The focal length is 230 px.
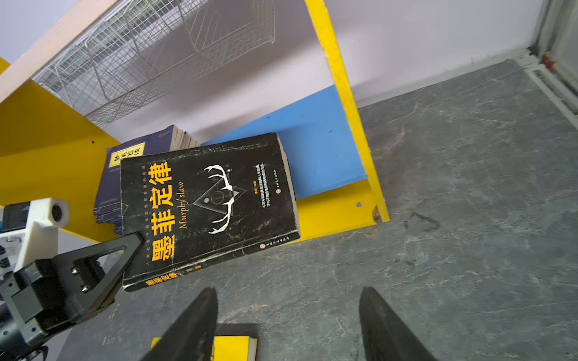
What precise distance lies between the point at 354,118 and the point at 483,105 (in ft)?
1.18

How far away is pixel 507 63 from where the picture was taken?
44.5 centimetres

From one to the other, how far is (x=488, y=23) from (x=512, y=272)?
0.44 m

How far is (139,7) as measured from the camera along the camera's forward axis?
423 mm

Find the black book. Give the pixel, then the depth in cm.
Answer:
(211, 203), 29.7 cm

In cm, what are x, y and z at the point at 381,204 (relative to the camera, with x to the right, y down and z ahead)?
(13.9, 3.3, 35.1)

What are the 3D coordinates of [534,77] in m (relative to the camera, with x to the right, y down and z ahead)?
(0.441, -0.175, 0.411)

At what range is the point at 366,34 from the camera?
0.47 m

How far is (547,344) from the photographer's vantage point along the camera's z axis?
257 mm

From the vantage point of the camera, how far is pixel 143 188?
0.30m

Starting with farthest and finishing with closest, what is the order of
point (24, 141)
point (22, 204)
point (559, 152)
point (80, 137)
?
point (80, 137) → point (24, 141) → point (559, 152) → point (22, 204)

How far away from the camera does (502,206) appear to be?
0.33 m

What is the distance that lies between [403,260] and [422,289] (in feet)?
0.14

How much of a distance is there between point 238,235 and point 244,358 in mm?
205

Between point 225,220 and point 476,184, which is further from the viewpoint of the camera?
point 476,184

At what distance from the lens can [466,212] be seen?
351 millimetres

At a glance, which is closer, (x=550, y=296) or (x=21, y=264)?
(x=21, y=264)

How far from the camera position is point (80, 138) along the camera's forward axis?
44.0 cm
